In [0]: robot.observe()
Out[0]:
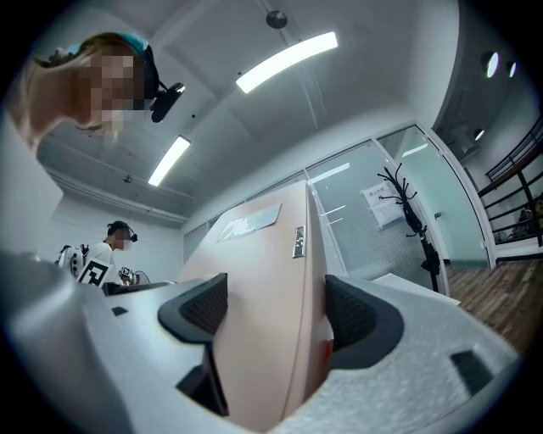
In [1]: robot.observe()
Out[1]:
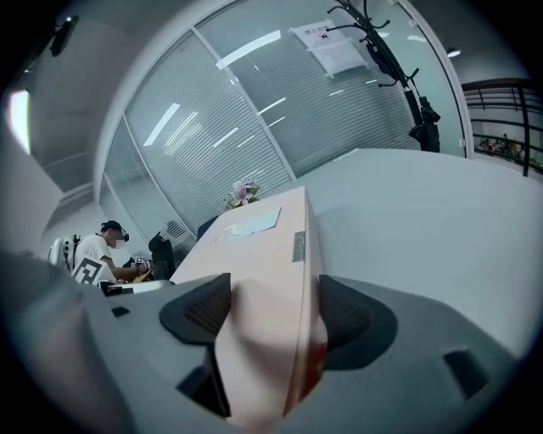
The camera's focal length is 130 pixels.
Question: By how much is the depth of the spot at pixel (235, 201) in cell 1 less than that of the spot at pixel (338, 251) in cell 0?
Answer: 82 cm

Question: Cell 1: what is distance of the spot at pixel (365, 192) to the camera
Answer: Roughly 28 cm

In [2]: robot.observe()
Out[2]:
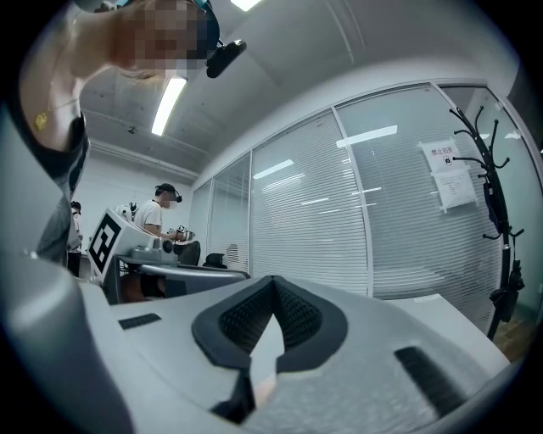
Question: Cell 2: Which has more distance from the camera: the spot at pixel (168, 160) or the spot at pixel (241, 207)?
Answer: The spot at pixel (168, 160)

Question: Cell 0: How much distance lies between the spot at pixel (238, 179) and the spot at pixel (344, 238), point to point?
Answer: Roughly 198 cm

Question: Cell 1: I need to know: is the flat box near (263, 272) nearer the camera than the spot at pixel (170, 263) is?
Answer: Yes

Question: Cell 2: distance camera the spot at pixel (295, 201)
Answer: Roughly 108 cm

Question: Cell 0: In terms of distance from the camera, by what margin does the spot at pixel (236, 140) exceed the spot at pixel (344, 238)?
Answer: Roughly 103 cm

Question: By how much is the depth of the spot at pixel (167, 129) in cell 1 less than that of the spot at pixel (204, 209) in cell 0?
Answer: 189 cm

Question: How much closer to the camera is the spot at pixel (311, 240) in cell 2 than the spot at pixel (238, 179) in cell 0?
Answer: 136 cm

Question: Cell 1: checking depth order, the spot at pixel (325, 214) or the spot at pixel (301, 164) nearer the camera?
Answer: The spot at pixel (325, 214)

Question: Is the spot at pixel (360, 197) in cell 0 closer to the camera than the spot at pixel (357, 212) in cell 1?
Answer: No

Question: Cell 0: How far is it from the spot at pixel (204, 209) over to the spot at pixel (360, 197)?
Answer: Roughly 285 cm

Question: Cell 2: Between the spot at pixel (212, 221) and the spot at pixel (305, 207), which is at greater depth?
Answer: The spot at pixel (212, 221)

